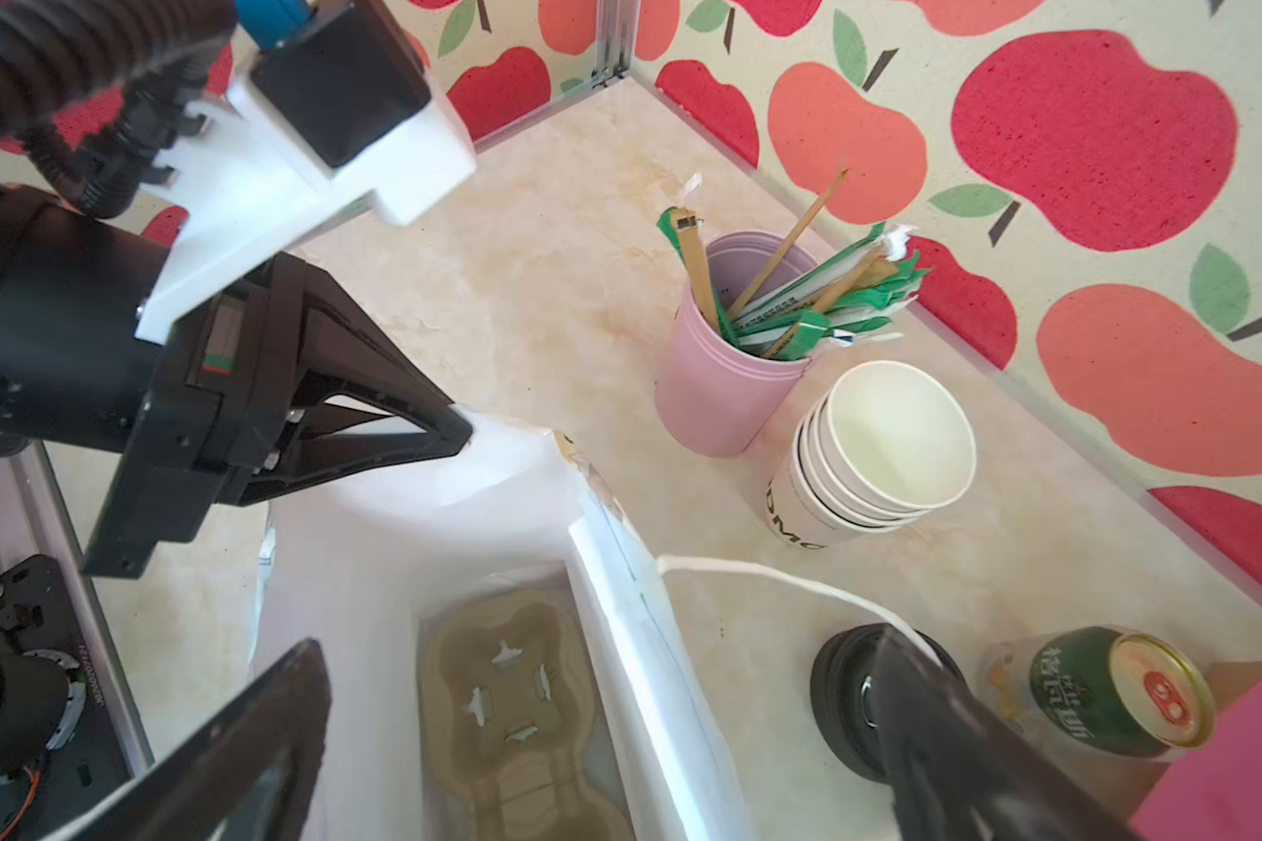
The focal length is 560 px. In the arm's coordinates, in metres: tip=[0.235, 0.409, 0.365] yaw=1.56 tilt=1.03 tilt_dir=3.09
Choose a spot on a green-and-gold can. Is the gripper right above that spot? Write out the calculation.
Green-and-gold can: at (1107, 686)
Going straight down, the gripper lands at: (566, 714)
Error right in the image ~ 0.304 m
Error up in the image ~ 0.006 m
Image right, in the arm's axes = (cos(yaw), sin(yaw)) = (cos(1.56), sin(1.56)) = (0.011, 1.000)
Image up, in the arm's axes = (-sin(yaw), cos(yaw)) = (-1.000, 0.011)
Move = error right * image right + error up * image up = 0.304 * (0.011, 1.000) + 0.006 * (-1.000, 0.011) = (-0.003, 0.304) m
Goal = tip + move = (0.235, 0.409) + (-0.003, 0.304) = (0.232, 0.713) m
Distance to move = sqrt((-0.003)**2 + 0.304**2) = 0.304 m
Lined up (within 0.02 m)? 0.304 >= 0.02, so no
